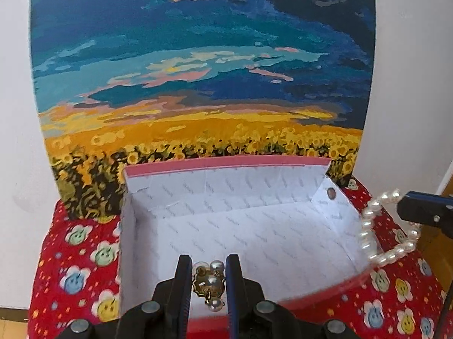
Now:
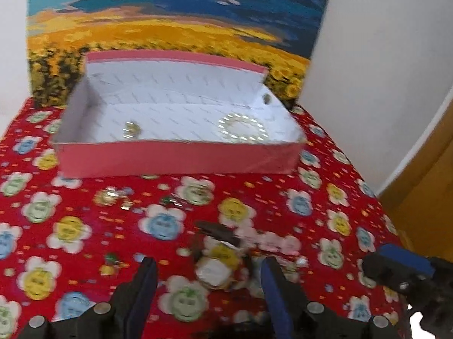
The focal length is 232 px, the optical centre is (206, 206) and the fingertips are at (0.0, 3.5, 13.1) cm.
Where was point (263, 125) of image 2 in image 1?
[331, 227]
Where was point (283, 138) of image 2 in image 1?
[354, 241]
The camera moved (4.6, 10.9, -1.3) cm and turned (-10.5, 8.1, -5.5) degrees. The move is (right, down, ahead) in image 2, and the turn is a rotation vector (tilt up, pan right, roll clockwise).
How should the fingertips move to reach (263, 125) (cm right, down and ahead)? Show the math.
Same point in image 1: (331, 227)
Lens distortion: too large to triangulate
Estimated depth ≈ 32.4 cm
Right of the camera ≈ 8.4 cm
Down from the camera ≈ -12.2 cm
Offset = (right, down, depth) − fingertips = (8.4, -12.2, 32.4) − (0.0, 3.5, 13.1) = (8.4, -15.7, 19.3) cm
Between the fingers? no
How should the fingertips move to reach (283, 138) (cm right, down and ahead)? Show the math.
Same point in image 1: (354, 241)
Lens distortion: too large to triangulate
Estimated depth ≈ 30.5 cm
Right of the camera ≈ 10.9 cm
Down from the camera ≈ -9.7 cm
Offset = (right, down, depth) − fingertips = (10.9, -9.7, 30.5) − (0.0, 3.5, 13.1) = (10.9, -13.2, 17.4) cm
Between the fingers? no
